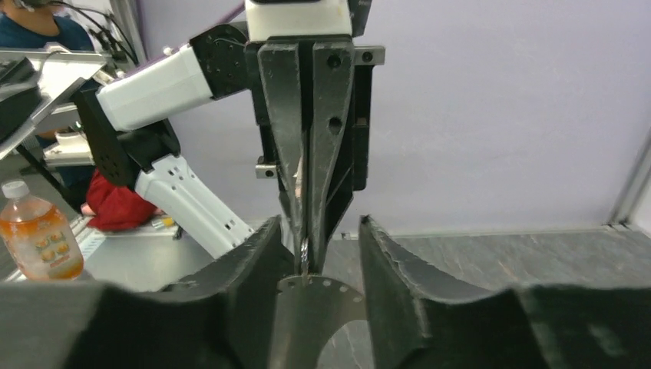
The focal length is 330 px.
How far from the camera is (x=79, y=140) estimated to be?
44.07 inches

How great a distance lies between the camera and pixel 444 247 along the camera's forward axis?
0.68 metres

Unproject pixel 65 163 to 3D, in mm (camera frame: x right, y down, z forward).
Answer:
(-856, -74, 1090)

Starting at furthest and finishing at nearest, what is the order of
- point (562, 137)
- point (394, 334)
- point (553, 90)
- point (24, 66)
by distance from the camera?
point (562, 137) > point (553, 90) > point (24, 66) > point (394, 334)

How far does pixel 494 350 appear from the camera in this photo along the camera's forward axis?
38 millimetres

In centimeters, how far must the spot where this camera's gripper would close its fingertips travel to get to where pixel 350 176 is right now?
7.5

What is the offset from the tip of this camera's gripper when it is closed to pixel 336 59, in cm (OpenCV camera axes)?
(0.8, -8.2, 2.3)

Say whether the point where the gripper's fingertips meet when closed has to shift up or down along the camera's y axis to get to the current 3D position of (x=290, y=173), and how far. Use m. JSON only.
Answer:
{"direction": "up", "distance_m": 0.023}

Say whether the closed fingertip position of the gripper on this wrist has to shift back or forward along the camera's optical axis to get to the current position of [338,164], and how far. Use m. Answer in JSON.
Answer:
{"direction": "forward", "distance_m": 0.060}

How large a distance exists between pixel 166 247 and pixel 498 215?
2.480ft

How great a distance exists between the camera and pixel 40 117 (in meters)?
0.38

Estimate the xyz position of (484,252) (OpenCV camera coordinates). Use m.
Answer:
(0.320, 0.133, 0.657)

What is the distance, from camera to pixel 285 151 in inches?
7.02

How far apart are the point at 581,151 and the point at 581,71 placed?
0.575 feet

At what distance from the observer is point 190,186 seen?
0.44 m

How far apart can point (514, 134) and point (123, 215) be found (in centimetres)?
88.1

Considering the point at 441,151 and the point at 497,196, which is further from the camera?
the point at 497,196

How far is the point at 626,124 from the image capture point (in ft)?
2.18

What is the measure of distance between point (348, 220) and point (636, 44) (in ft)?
2.09

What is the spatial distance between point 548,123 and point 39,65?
86.6 cm

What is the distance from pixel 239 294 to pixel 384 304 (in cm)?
3.7

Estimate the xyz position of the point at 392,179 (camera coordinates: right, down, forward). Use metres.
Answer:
(0.154, -0.014, 0.742)

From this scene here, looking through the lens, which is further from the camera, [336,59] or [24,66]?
[24,66]

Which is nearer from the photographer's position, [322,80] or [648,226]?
[322,80]

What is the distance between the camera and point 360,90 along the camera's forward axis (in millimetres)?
209

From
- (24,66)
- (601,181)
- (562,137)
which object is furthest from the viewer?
(601,181)

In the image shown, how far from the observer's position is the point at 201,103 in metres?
0.33
